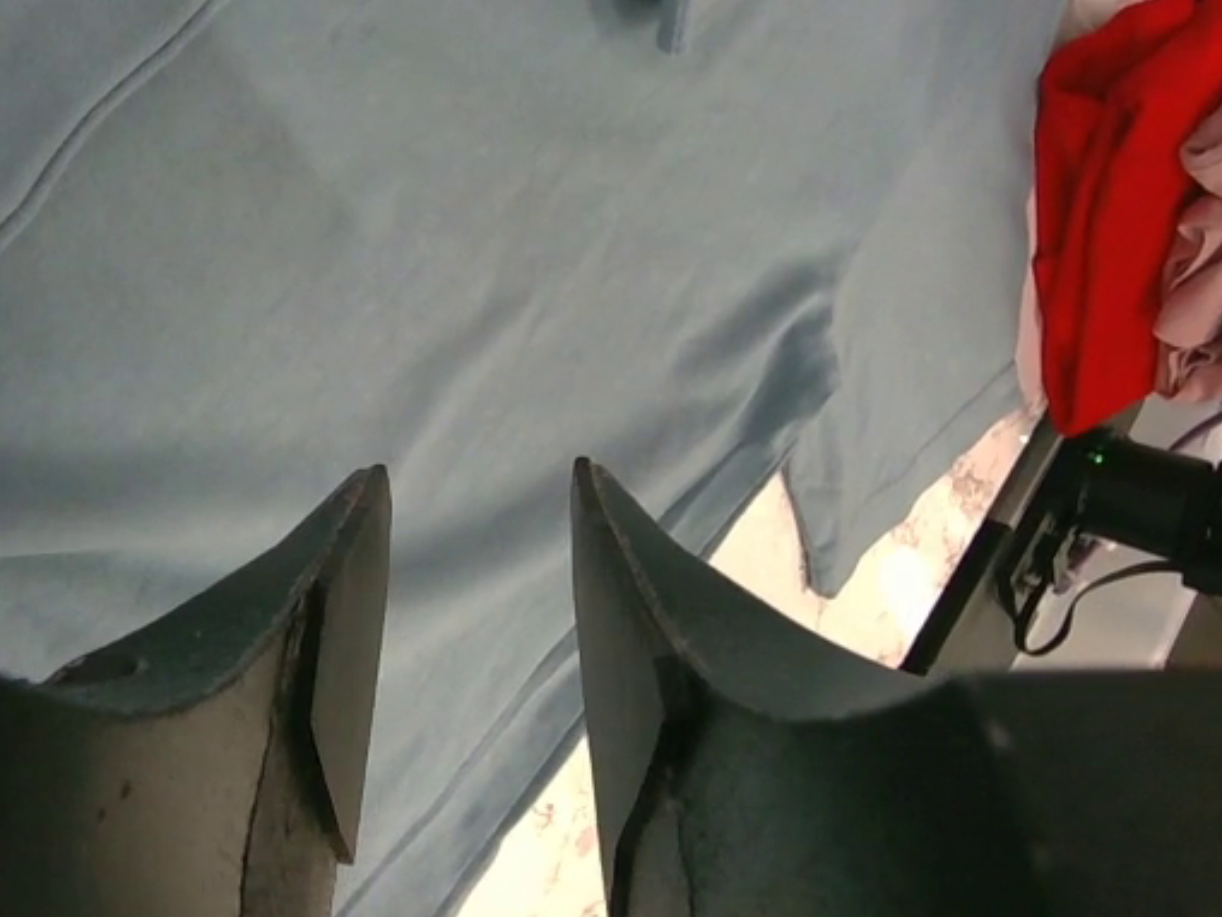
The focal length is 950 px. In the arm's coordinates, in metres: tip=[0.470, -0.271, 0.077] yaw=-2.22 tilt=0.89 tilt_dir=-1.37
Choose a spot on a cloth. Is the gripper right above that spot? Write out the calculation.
Cloth: at (1131, 85)
Where the gripper would land: (286, 395)
Error right in the image ≈ 0.370 m
Error up in the image ≈ 0.069 m
Image right, in the arm's axes = (cos(yaw), sin(yaw)) = (cos(-2.22), sin(-2.22)) = (-0.605, -0.797)
Image up, in the arm's axes = (-sin(yaw), cos(yaw)) = (0.797, -0.605)
Move = error right × image right + error up × image up = 0.370 × (-0.605, -0.797) + 0.069 × (0.797, -0.605) = (-0.169, -0.337) m
Target = tip + move = (0.470, -0.271) + (-0.169, -0.337) = (0.301, -0.608) m
Distance to move = √((-0.169)² + (-0.337)²) = 0.377 m
Lined up (within 0.02 m)? 0.377 ≥ 0.02, so no
